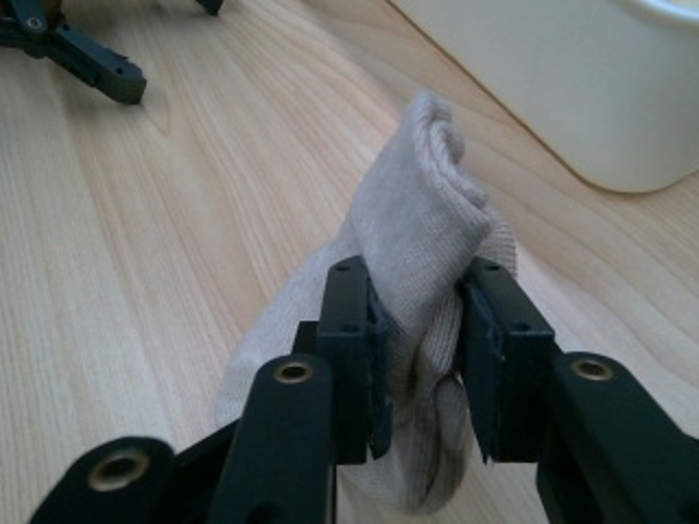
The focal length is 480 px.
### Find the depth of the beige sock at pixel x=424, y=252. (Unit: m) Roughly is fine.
0.09m

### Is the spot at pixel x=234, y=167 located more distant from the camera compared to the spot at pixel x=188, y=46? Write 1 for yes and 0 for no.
0

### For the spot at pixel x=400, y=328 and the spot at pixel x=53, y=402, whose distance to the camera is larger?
The spot at pixel x=53, y=402

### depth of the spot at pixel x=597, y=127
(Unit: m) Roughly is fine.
0.16m

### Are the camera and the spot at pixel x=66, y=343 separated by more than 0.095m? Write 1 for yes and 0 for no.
1

